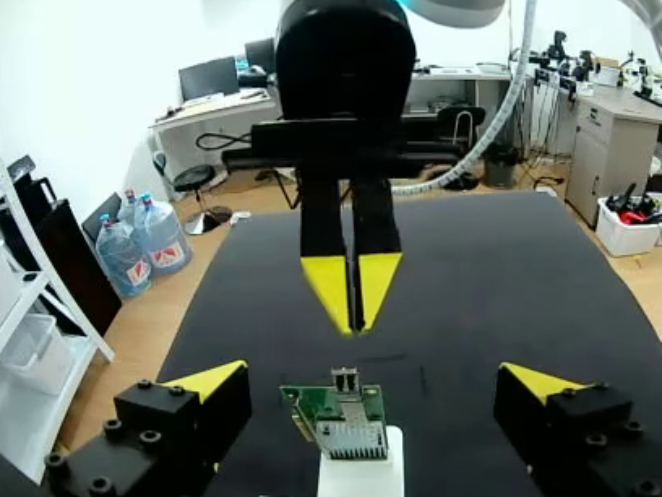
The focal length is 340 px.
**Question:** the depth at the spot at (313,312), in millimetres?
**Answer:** About 469 mm.

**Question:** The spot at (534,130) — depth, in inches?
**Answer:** About 91.6 in.

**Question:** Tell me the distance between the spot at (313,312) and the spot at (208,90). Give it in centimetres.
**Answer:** About 302.1 cm.

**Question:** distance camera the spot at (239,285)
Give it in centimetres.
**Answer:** About 54.4 cm.

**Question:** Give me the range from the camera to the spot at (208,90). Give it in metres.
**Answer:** About 2.799 m.

